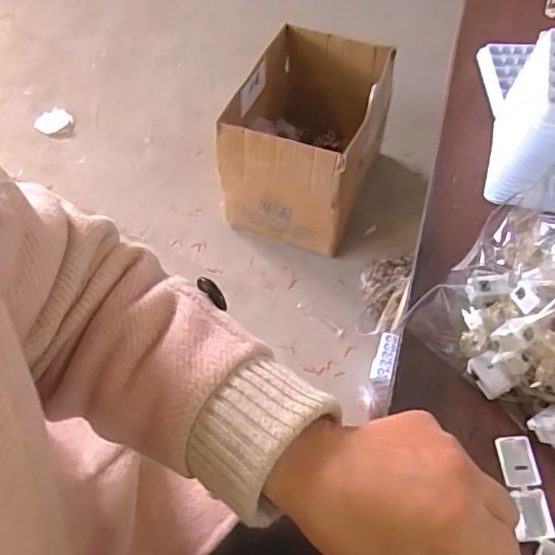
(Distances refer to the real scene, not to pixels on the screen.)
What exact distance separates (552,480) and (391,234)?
997 mm

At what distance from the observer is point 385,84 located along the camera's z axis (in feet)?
4.149

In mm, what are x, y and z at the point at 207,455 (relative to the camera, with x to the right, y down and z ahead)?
(-35, 90, 286)

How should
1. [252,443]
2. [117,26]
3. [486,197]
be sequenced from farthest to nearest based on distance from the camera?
[117,26], [486,197], [252,443]

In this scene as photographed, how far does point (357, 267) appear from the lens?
1.231m

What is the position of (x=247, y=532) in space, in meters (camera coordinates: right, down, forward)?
(-0.030, 0.265, 0.592)

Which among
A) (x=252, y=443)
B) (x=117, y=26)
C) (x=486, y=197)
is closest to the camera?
(x=252, y=443)

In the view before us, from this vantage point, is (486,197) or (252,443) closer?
(252,443)

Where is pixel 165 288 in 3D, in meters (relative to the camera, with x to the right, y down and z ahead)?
(-0.067, 0.006, 0.338)

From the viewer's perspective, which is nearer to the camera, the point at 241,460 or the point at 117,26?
the point at 241,460

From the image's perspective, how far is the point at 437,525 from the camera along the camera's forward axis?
0.795 ft

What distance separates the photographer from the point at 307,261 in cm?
127.3

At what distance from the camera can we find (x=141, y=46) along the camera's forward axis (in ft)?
5.593

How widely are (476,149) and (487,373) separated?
0.213m

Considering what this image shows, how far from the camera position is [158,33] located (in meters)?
1.736

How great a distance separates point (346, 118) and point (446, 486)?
48.43 inches

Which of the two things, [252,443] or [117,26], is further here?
[117,26]

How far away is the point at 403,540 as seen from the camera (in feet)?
0.806

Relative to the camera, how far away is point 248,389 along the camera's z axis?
28.9cm

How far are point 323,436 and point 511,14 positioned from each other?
546 millimetres

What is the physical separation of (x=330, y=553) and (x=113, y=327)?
0.532ft

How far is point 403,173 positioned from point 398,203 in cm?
9.4

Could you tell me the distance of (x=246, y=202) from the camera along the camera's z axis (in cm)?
123.8
